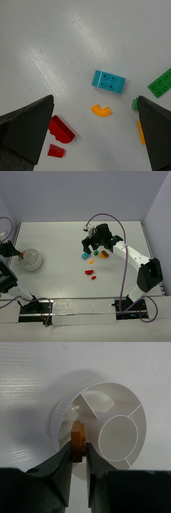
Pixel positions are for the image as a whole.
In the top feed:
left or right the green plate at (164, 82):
right
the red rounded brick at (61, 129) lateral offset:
left 7 cm
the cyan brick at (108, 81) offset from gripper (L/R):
right 2 cm
